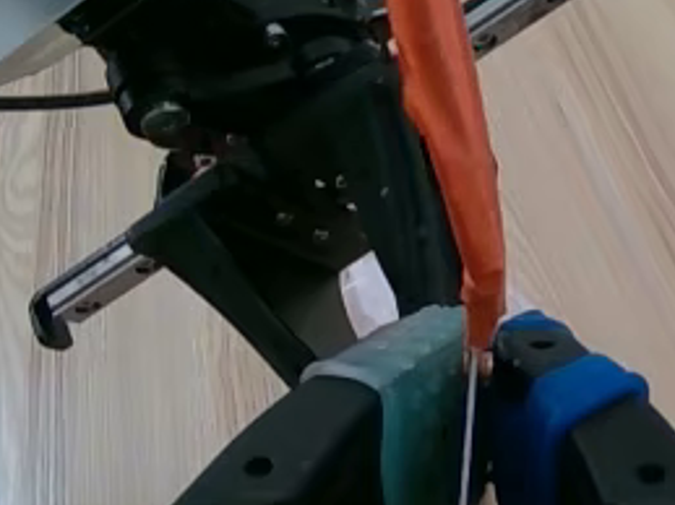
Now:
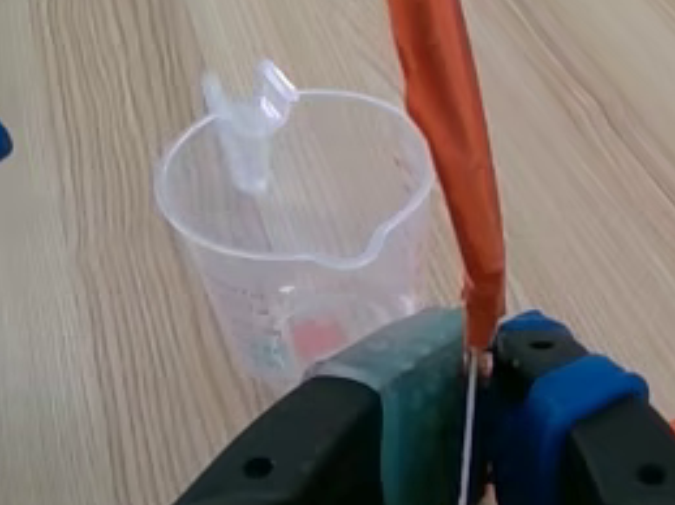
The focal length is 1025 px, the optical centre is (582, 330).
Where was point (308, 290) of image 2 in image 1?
hidden
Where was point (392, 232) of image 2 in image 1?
hidden
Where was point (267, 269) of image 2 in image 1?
hidden
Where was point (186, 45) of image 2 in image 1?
hidden
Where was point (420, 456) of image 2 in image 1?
on the gripper
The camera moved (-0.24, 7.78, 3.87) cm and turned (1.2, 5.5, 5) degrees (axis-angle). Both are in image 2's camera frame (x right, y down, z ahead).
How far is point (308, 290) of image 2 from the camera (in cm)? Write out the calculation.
Match in image 1: hidden, so can't triangulate
Estimated depth ≈ 32.9 cm
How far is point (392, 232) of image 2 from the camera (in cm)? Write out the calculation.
Match in image 1: hidden, so can't triangulate
Estimated depth ≈ 32.4 cm
